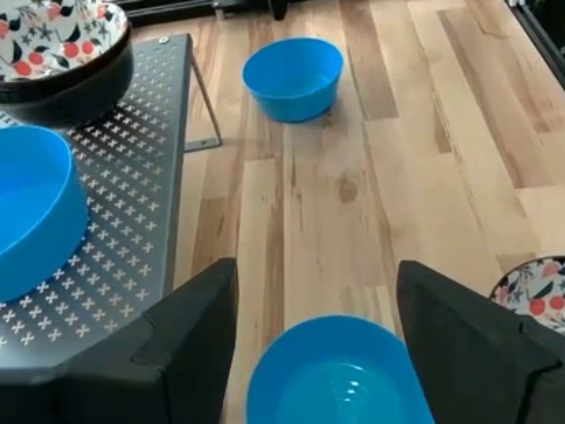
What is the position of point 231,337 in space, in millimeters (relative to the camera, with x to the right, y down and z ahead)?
(-11, 27, 96)

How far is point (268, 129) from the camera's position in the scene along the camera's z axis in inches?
20.61

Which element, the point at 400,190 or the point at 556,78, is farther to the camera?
the point at 556,78

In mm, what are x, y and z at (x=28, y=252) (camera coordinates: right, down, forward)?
(-135, 21, 235)

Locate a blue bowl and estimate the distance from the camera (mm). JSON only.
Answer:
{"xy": [339, 383], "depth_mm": 329}

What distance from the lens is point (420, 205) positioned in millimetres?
421

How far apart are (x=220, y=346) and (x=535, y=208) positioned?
0.398m

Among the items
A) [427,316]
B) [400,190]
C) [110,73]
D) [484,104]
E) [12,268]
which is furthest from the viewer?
[484,104]

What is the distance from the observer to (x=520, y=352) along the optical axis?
0.064m

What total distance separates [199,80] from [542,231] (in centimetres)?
35.3

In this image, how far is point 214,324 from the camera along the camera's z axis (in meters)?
0.079

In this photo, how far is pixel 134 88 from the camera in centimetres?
37.6

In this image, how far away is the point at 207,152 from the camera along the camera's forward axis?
1.692 feet

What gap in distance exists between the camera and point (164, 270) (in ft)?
0.830

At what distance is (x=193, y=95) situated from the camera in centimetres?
59.2

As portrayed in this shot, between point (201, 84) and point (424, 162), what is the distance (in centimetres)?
24.3

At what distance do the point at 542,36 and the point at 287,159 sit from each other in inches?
14.64

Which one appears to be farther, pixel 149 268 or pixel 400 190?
pixel 400 190
